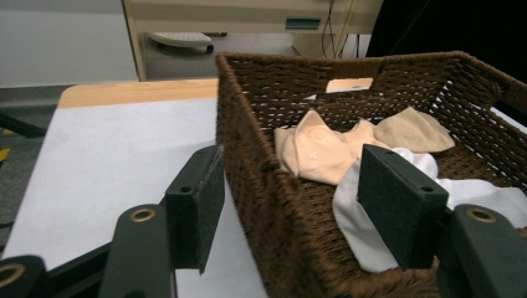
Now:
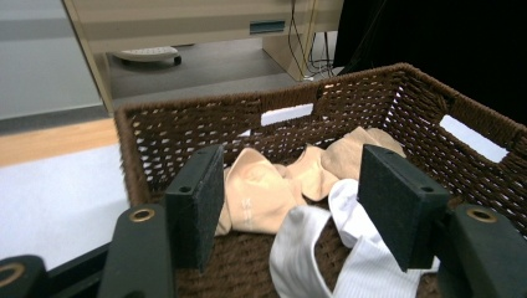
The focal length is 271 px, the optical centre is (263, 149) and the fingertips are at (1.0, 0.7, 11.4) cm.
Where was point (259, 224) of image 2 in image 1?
[322, 174]
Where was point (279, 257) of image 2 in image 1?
[344, 199]
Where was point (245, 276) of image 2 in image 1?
[311, 214]
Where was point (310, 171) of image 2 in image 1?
[363, 140]
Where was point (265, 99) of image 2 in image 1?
[335, 67]
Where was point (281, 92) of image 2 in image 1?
[350, 62]
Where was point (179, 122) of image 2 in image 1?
[261, 76]
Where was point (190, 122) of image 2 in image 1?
[270, 77]
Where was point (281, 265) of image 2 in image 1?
[348, 205]
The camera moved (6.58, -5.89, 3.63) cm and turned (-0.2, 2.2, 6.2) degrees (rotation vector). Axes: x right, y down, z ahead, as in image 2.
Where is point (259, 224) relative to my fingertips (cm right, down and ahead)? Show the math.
Same point in image 1: (322, 174)
Lens distortion: small
Corrected for the turn = (322, 174) rotated by (0.2, -2.2, -6.2) degrees = (313, 167)
Shift in y = 167 - 224 = -57 px
Pixels from centre = 167 - 149 = 18 px
Depth = (focal length * move down - pixels from centre * move ahead) / shift = (271 * (-5.89) - 18 * 3.63) / (-57) = (-1596.19 - 65.34) / (-57) = -1661.53 / (-57) = 29.1 cm
Right of the camera = (x - centre x) * depth / focal length = (259 - 263) * 29.1 / 271 = -0.4 cm
Down from the camera = (y - centre y) * depth / focal length = (224 - 149) * 29.1 / 271 = 8.1 cm
From the fingertips = (right, down, depth) - fingertips = (-0.4, 8.1, 29.1) - (1.0, 0.7, 11.4) = (-1.4, 7.4, 17.7) cm
Would closing now pinch that exact spot? no
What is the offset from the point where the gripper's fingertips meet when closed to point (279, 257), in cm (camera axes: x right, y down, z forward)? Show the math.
Same point in image 1: (344, 199)
Lens distortion: small
Corrected for the turn = (344, 199) rotated by (0.2, -2.2, -6.2) degrees = (338, 189)
Shift in y = 189 - 257 = -68 px
Pixels from centre = 189 - 149 = 40 px
Depth = (focal length * move down - pixels from centre * move ahead) / shift = (271 * (-5.89) - 40 * 3.63) / (-68) = (-1596.19 - 145.2) / (-68) = -1741.39 / (-68) = 25.6 cm
Right of the camera = (x - centre x) * depth / focal length = (279 - 263) * 25.6 / 271 = 1.5 cm
Down from the camera = (y - centre y) * depth / focal length = (257 - 149) * 25.6 / 271 = 10.2 cm
From the fingertips = (right, down, depth) - fingertips = (1.5, 10.2, 25.6) - (1.0, 0.7, 11.4) = (0.5, 9.5, 14.2) cm
Would closing now pinch that exact spot? no
